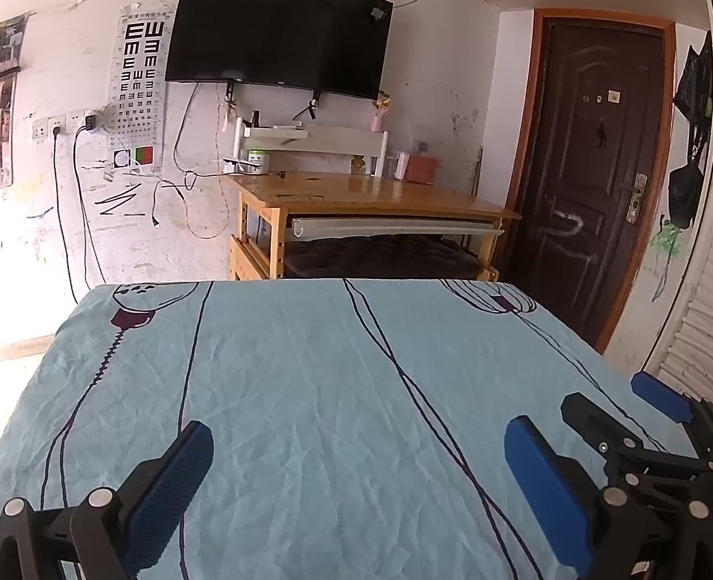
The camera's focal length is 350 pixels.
Tell me the distance between the blue tablecloth at (296, 393) and point (557, 334). Use a full sentence.
Answer: From the blue tablecloth at (296, 393) to point (557, 334) it is 32 cm.
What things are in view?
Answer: door, TV, eye chart, wooden table, blue cloth, cables, gripper fingers
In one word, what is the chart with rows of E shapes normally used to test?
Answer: eyesight
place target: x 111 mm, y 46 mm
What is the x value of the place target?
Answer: 111 mm
Tell me the distance from the camera to the blue tablecloth at (296, 393). Use a full sentence.
Answer: The blue tablecloth at (296, 393) sits 24 cm from the camera.
Distance between point (628, 153) and point (500, 468) please
Use a full sentence.
Answer: The Euclidean distance from point (628, 153) to point (500, 468) measures 189 cm.
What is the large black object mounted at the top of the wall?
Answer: a flat-screen TV
Is it more than 80 cm from the camera to point (351, 135)?
Answer: Yes
